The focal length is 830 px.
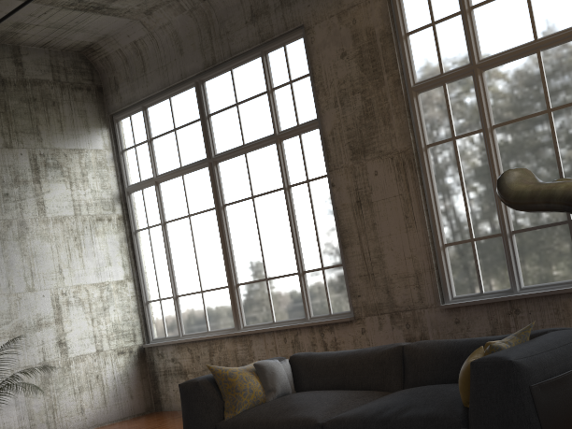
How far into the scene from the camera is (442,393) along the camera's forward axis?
5.03 meters

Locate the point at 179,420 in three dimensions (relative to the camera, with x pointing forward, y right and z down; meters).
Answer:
(10.34, -1.34, 2.61)

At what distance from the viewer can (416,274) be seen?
28.5ft

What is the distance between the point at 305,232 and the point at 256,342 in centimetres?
160

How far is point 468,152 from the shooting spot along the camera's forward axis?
27.3 feet

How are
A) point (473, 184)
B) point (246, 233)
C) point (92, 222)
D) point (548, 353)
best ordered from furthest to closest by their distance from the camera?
point (92, 222), point (246, 233), point (473, 184), point (548, 353)

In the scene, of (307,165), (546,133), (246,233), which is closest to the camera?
(546,133)

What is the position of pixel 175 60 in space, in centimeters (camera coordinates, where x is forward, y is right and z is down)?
(1108, -147, -204)

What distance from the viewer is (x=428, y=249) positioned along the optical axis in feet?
28.2

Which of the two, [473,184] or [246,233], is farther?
[246,233]

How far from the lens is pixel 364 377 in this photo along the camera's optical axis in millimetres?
6051

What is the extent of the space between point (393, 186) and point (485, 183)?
104cm

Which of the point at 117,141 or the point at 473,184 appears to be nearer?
the point at 473,184

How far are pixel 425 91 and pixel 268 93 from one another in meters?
2.16

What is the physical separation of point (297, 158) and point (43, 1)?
357cm

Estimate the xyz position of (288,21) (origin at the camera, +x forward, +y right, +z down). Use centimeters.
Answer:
(973, 2, -223)

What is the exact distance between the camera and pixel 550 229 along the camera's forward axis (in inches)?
307

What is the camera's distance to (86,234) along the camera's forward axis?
11.5 meters

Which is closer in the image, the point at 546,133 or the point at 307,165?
the point at 546,133

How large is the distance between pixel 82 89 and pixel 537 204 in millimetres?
11203

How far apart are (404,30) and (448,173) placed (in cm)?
157

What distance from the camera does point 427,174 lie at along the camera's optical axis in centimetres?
861

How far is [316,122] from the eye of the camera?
9562 mm
